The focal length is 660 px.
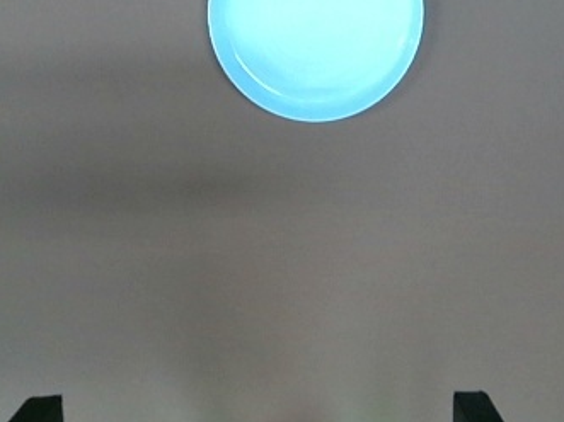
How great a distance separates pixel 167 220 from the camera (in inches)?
25.56

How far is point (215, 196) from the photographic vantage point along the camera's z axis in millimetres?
638

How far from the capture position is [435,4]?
1.841ft

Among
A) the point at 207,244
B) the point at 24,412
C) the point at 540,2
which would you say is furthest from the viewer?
the point at 207,244

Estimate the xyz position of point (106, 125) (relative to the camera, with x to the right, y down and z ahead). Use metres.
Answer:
(-0.163, -0.081, 0.617)

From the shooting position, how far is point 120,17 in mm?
579

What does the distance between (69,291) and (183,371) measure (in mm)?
146

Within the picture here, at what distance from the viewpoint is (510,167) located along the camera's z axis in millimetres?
611

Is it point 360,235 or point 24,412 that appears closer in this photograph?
point 24,412

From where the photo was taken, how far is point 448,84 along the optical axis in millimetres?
586

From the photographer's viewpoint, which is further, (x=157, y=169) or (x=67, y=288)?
(x=67, y=288)

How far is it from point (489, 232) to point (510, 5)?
214mm

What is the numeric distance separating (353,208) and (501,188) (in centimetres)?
14.2

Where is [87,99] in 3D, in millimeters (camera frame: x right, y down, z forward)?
(-179, -104, 608)

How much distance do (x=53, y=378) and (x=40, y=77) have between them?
0.33 m

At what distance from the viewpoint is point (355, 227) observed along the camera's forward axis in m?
0.64

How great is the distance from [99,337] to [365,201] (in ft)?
1.03

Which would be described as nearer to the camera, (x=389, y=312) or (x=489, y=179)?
(x=489, y=179)

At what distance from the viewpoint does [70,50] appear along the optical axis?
0.59m

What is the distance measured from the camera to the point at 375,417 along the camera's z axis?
0.72m

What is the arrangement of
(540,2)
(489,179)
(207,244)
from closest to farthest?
(540,2)
(489,179)
(207,244)

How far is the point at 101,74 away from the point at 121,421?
382 mm

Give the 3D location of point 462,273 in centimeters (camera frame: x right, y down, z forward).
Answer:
(17.9, 6.1, 65.4)
